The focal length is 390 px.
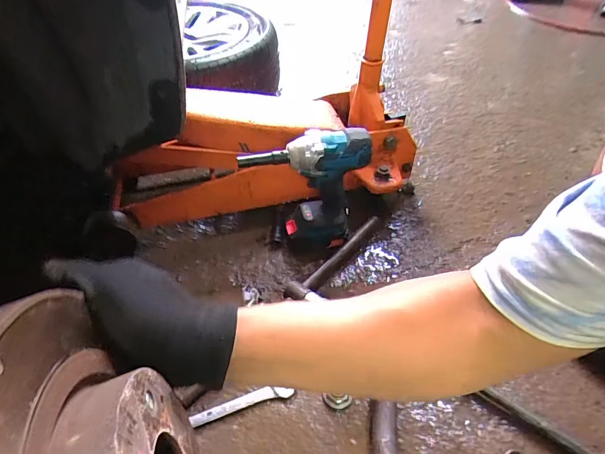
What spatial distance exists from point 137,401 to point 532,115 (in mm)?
1189

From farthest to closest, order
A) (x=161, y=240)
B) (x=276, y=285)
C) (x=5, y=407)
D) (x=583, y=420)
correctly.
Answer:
(x=161, y=240)
(x=276, y=285)
(x=583, y=420)
(x=5, y=407)

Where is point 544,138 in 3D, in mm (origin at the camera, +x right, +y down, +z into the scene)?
(609, -223, 987)

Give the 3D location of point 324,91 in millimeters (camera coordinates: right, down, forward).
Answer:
(136, -844, 2437)

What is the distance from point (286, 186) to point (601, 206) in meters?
0.598

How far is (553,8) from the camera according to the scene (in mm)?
1652

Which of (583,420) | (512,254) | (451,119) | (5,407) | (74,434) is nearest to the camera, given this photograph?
(5,407)

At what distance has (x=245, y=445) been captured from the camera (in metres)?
0.508

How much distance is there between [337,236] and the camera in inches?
28.65

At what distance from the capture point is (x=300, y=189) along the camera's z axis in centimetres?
80.0

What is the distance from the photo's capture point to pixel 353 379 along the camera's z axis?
27.8 cm

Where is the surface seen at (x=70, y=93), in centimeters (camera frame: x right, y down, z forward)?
(-21.7, -12.6, 36.6)

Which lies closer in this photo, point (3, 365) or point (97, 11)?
point (3, 365)

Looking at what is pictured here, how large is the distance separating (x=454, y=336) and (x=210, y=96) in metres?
0.651

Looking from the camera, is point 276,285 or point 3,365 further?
point 276,285

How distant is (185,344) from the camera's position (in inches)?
10.24

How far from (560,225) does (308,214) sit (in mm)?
484

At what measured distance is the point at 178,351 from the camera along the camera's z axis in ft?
0.852

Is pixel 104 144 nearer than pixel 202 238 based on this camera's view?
Yes

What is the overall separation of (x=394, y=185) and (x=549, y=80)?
32.45 inches

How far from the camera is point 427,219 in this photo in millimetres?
793

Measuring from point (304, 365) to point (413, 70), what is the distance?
119.3 cm

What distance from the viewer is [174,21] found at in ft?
1.052
